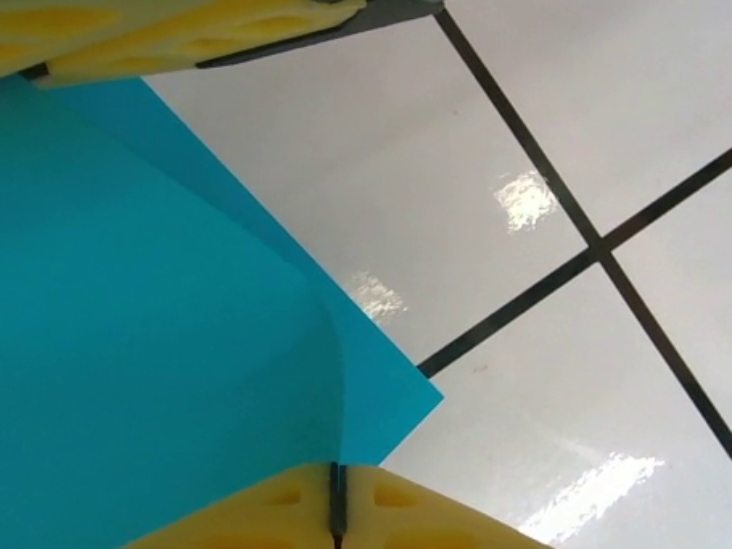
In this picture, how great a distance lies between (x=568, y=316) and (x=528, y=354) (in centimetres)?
1.3

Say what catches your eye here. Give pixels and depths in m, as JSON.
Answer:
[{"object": "sheet", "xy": [60, 361], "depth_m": 0.128}]

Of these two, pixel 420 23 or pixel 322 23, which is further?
pixel 420 23

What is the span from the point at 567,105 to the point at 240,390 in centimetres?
10.3

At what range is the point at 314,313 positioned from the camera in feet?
0.409

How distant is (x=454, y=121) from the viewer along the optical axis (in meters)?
0.152

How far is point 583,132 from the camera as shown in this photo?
6.18 inches

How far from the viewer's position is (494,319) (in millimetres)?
149

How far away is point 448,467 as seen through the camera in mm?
143

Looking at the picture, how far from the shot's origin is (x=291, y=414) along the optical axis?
0.123 meters

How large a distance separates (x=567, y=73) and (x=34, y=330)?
0.137 metres

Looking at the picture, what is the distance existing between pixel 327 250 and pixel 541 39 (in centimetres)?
7.5

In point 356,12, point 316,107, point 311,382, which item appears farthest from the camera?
point 316,107

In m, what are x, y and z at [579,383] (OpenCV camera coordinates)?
(0.049, 0.025, 0.150)

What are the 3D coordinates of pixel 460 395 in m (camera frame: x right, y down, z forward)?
(0.021, 0.027, 0.146)

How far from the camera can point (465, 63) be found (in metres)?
0.154

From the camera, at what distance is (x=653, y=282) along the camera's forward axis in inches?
6.13

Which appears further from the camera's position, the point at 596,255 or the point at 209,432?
the point at 596,255
